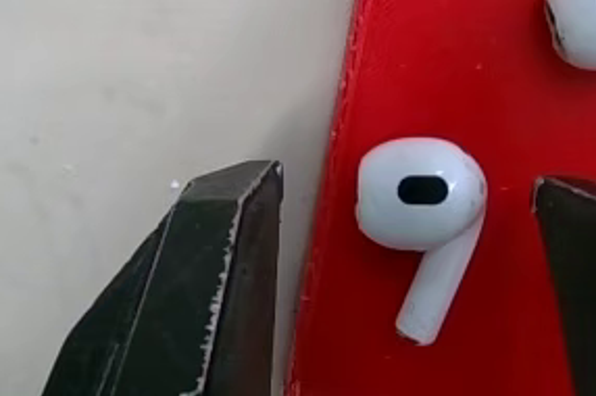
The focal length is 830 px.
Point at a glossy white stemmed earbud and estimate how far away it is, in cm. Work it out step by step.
Location: (419, 186)
Endpoints: (374, 240), (476, 240)
Size in pixels = 476 − 374 = 102 px
Real size ≈ 1.4 cm
Distance = focal length × real size / size in pixels = 830 × 1.4 / 102 = 11.4 cm
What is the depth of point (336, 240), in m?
0.117
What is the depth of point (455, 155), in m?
0.106
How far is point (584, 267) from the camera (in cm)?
9.9
